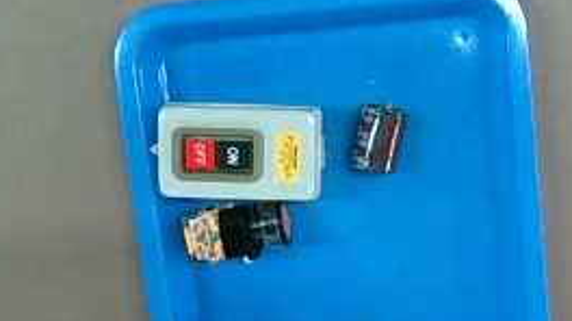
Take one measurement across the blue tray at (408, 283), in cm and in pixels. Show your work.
Actual size ≈ 26.0 cm
Edges: (143, 256), (540, 215)
Apparent size = √((540 − 143)² + (256 − 215)²) = 399 px
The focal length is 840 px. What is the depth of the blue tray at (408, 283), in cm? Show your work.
Distance = focal length × actual size ÷ apparent size = 840 × 26.0 ÷ 399 = 54.7 cm
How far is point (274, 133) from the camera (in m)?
0.515
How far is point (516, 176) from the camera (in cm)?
54.9
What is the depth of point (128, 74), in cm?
53.0
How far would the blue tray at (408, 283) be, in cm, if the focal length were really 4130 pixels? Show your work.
Distance = focal length × actual size ÷ apparent size = 4130 × 26.0 ÷ 399 = 269.1 cm
